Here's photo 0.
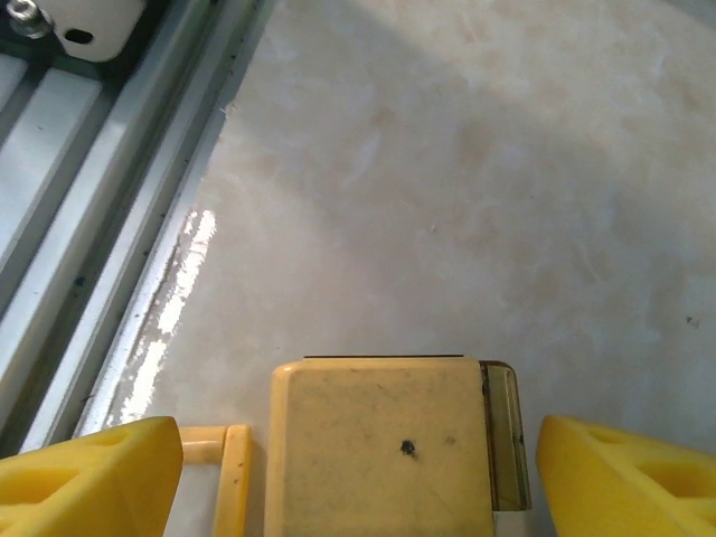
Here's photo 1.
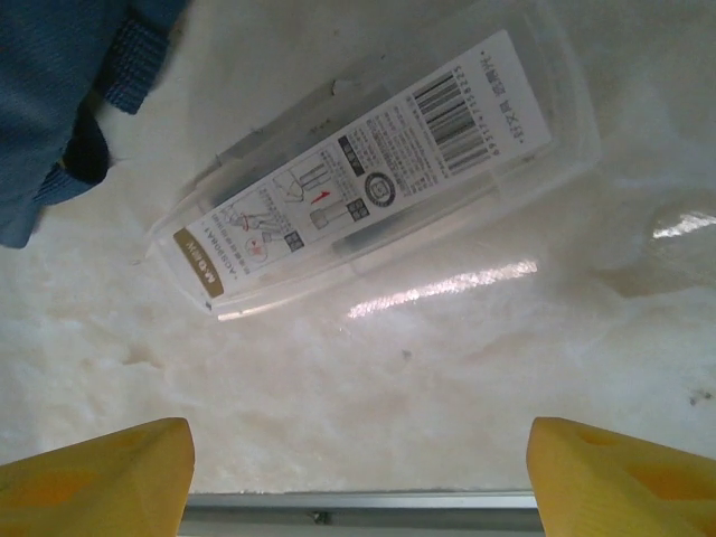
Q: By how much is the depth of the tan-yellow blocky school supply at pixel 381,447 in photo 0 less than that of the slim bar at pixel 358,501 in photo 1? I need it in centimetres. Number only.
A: 9.1
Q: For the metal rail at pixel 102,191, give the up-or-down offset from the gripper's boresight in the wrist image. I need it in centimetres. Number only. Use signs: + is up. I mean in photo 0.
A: +3.0
